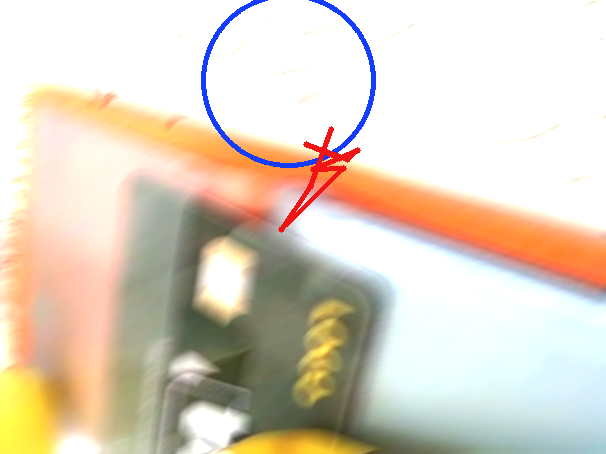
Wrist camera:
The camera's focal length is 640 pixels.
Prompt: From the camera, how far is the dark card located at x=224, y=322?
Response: roughly 10.4 centimeters

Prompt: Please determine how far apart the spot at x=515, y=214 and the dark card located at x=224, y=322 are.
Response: roughly 4.8 centimeters

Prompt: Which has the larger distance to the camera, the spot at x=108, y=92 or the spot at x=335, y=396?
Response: the spot at x=108, y=92

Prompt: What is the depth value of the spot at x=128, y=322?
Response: roughly 12.0 centimeters

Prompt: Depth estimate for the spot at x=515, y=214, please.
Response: roughly 8.7 centimeters

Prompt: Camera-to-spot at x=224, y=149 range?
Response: roughly 10.4 centimeters

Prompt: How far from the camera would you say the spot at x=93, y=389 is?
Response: roughly 13.1 centimeters

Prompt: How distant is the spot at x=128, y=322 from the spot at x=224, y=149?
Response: roughly 4.0 centimeters

